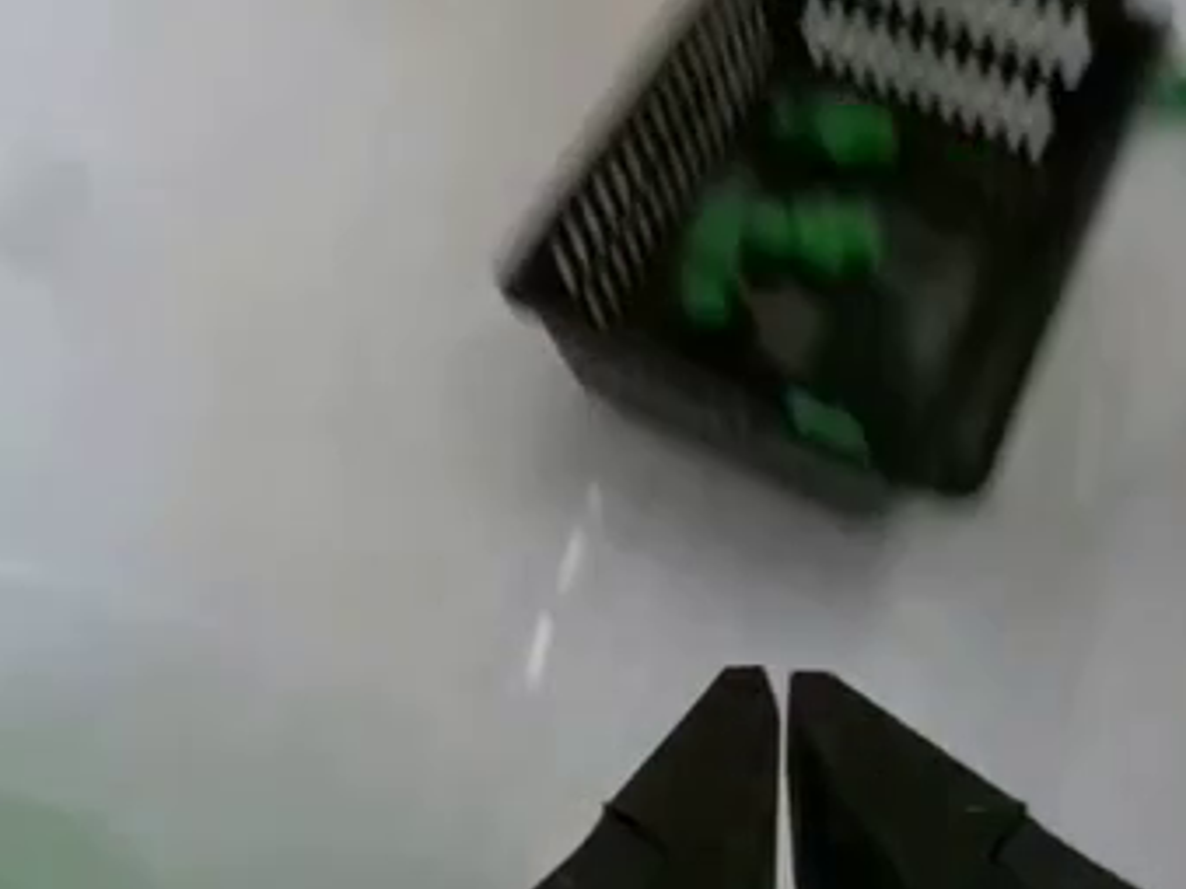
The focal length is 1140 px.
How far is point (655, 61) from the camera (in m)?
0.268
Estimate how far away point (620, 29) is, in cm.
34.1
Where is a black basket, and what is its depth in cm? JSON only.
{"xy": [872, 8], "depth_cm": 31.2}
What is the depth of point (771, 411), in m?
0.245
